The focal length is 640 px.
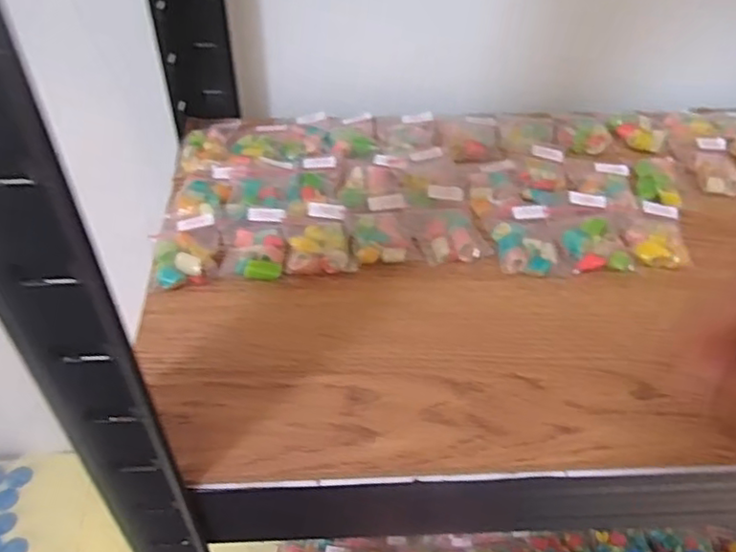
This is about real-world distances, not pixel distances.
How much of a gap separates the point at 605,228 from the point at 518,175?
6.4cm

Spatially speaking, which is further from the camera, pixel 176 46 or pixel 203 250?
pixel 176 46

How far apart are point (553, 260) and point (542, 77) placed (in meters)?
0.26

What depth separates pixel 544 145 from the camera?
1.349 feet

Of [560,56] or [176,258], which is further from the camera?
[560,56]

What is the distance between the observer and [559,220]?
0.36 metres

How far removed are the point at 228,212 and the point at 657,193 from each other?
24.2cm

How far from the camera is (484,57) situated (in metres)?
0.54

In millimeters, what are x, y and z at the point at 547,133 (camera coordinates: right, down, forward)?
(115, -87, 431)

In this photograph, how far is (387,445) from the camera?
252 mm

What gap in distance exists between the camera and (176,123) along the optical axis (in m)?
0.42

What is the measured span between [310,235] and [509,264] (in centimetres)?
10.3

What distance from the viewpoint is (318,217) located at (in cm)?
35.6

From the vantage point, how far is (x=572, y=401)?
271mm

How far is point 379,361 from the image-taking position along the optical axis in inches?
11.33

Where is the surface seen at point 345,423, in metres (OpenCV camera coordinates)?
(-0.009, 0.063, 0.261)

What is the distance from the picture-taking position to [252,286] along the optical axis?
1.051 ft

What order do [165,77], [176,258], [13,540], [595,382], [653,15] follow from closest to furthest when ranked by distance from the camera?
[595,382] < [176,258] < [165,77] < [653,15] < [13,540]

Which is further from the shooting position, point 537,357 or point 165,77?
point 165,77

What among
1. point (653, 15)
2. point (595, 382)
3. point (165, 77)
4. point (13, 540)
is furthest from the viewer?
point (13, 540)

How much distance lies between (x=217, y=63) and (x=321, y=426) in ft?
0.90

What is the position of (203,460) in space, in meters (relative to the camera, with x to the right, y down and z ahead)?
(-0.065, 0.074, 0.244)

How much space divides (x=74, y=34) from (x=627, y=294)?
12.15 inches
